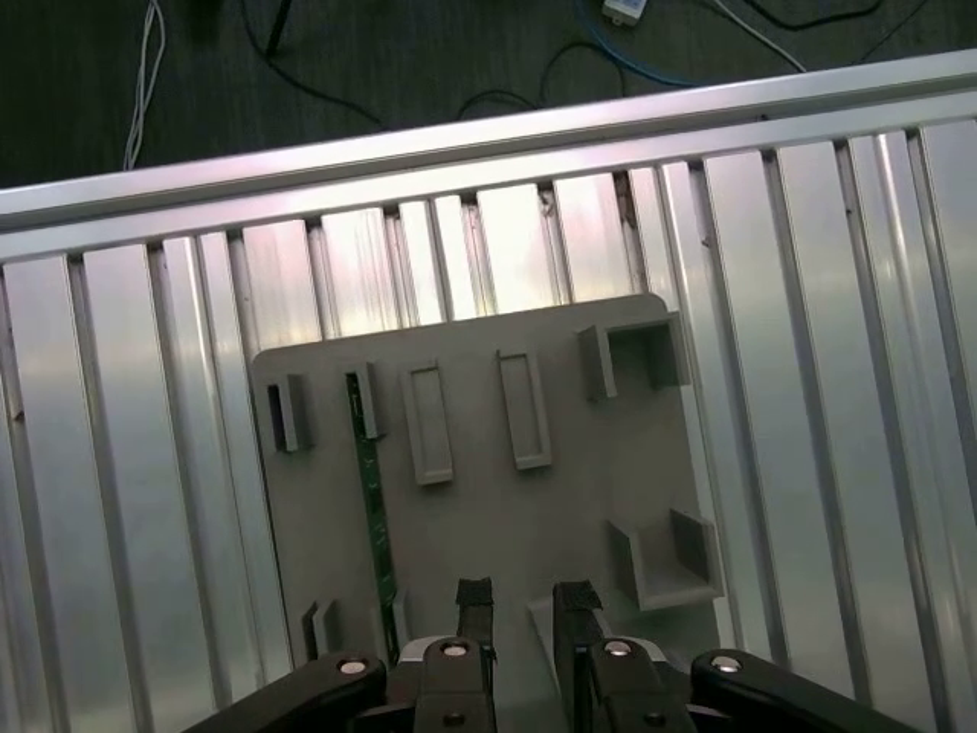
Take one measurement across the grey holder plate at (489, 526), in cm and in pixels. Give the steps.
Actual size: about 20.5 cm
Edge pixels: (278, 553), (693, 489)
Size in pixels = sqrt((693 - 278)^2 + (553 - 489)^2) = 420 px
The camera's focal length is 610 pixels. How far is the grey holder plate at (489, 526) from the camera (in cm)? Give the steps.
Depth = focal length * actual size / size in pixels = 610 * 20.5 / 420 = 29.8 cm
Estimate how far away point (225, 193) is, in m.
0.31
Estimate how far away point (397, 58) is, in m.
1.14
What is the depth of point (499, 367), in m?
0.29
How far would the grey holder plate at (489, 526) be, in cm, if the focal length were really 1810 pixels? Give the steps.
Depth = focal length * actual size / size in pixels = 1810 * 20.5 / 420 = 88.3 cm
